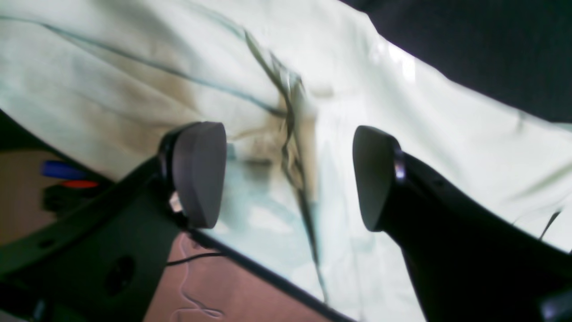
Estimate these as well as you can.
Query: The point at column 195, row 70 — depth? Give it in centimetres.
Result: The point at column 195, row 70 sits about 19.8 cm away.
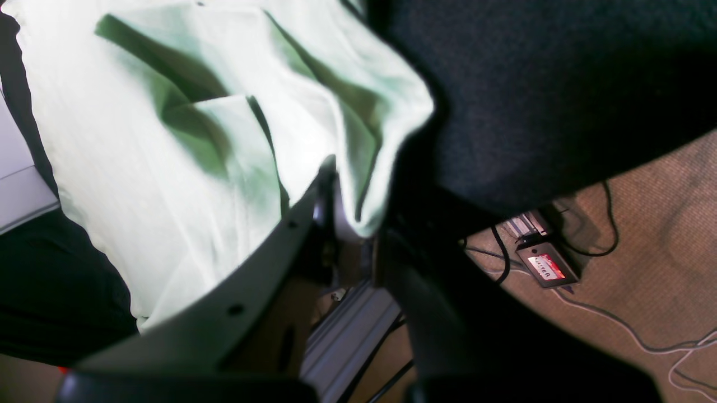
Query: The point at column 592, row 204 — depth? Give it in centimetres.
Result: The point at column 592, row 204 sits about 71.8 cm away.
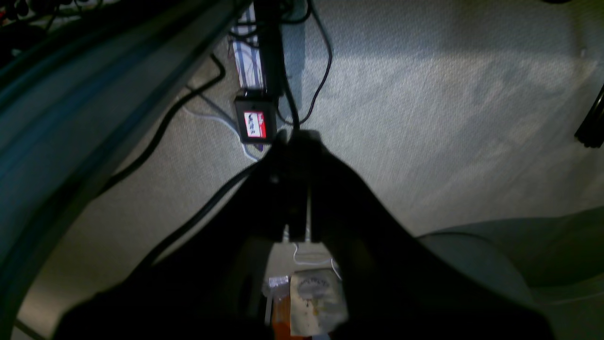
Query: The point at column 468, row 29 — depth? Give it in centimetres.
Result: The point at column 468, row 29 sits about 58.0 cm away.
